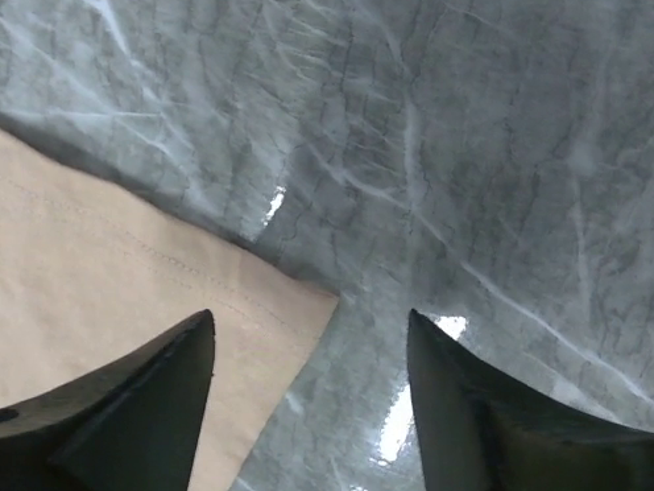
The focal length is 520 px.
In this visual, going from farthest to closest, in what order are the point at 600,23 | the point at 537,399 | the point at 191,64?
the point at 191,64 > the point at 600,23 > the point at 537,399

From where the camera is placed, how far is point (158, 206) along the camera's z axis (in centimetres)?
16.4

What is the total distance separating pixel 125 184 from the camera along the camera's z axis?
163 millimetres

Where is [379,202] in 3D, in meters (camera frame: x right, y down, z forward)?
(0.015, -0.012, 0.150)

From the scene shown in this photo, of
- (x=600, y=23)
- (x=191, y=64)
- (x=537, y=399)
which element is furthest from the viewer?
(x=191, y=64)

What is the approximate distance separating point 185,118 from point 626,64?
0.386 ft

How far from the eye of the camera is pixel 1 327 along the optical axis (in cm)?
19.2

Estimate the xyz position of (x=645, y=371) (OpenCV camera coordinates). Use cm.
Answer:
(9.5, 3.8, 15.2)

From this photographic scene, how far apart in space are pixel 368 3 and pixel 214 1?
4.1 centimetres

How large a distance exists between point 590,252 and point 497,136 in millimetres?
42

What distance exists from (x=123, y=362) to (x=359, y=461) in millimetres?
109

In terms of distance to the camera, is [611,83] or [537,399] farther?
[611,83]

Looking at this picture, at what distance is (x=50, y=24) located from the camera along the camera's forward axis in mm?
150

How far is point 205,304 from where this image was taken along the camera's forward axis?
0.566 feet

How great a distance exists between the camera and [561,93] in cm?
13.2

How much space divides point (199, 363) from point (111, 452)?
5.2cm

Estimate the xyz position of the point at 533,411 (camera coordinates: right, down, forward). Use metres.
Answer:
(0.032, 0.026, 0.079)

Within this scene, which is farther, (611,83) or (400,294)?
(400,294)

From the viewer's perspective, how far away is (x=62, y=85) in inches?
6.14

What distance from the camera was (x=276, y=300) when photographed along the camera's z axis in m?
0.167

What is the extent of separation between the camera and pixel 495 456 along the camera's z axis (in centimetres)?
6.7

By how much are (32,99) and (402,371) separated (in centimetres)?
14.4
